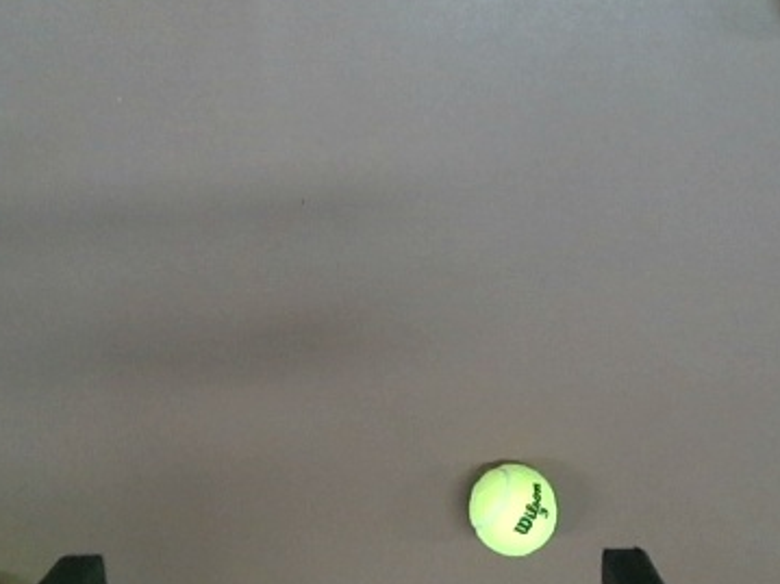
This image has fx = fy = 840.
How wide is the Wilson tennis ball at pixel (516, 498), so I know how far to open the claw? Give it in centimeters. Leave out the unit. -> 6.7
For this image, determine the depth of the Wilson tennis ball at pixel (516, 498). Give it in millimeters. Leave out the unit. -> 643
